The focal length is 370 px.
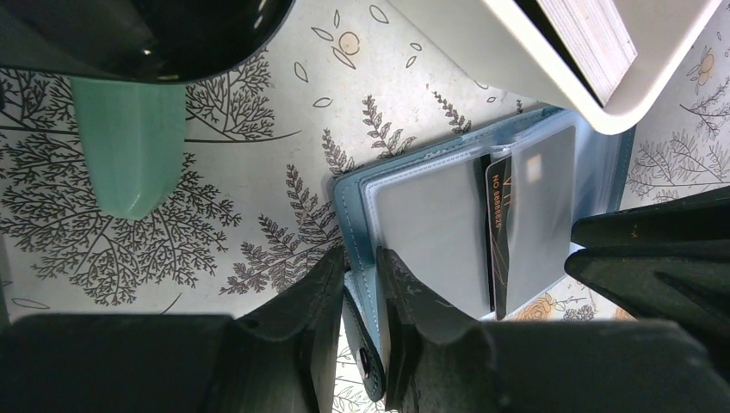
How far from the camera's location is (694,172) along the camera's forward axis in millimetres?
236

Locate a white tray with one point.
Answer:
[559, 82]

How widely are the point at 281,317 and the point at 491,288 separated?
0.136 metres

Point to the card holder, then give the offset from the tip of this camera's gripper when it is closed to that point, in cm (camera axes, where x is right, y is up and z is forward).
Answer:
(349,224), offset (-0.4, 1.3, -0.3)

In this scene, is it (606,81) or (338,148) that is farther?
(338,148)

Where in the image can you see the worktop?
(257,129)

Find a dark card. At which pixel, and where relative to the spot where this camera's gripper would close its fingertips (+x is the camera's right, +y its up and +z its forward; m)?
(499, 240), offset (0.063, 0.005, 0.021)

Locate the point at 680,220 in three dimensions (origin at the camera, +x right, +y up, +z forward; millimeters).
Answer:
(141, -5, 164)

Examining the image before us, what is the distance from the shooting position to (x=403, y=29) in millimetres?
130

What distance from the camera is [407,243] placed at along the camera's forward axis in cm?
15.9

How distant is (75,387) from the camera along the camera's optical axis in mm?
29

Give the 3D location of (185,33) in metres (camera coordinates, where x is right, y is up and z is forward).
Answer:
(-0.030, 0.029, 0.061)

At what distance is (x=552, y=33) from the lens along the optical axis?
89mm

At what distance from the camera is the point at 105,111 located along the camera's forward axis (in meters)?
0.084

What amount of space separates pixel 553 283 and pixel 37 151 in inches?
9.06

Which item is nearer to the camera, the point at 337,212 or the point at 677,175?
the point at 337,212

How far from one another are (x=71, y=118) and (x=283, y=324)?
8.7cm

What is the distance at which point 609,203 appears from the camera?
207 mm

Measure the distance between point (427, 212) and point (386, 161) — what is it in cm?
2.9

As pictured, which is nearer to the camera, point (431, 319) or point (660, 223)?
point (431, 319)

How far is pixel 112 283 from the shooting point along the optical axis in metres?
0.121
